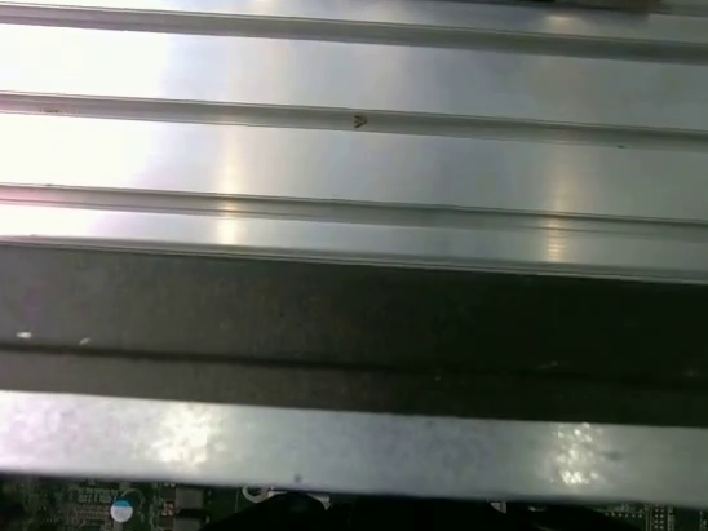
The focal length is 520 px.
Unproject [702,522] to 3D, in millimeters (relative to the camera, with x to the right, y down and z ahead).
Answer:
(128, 95, 184)

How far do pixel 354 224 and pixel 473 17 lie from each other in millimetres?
105

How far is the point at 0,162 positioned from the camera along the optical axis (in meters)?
0.221

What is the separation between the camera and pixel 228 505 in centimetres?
18.6

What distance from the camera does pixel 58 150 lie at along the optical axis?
0.221m

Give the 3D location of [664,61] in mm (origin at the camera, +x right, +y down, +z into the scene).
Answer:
(137, -90, 219)

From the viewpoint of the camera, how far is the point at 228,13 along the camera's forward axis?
0.733 ft

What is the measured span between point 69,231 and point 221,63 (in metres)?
0.097

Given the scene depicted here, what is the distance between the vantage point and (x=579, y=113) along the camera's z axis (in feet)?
0.715

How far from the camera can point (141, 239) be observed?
0.220 m

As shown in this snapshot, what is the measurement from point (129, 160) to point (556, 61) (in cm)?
19.0

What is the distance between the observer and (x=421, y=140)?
0.220 m

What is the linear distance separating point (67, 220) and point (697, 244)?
0.894ft

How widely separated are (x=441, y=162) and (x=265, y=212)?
0.079m

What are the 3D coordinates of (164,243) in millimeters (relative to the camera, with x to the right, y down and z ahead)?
(-80, -9, 220)

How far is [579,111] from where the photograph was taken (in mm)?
218

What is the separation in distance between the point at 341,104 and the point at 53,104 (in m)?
0.125

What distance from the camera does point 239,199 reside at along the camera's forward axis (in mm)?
223
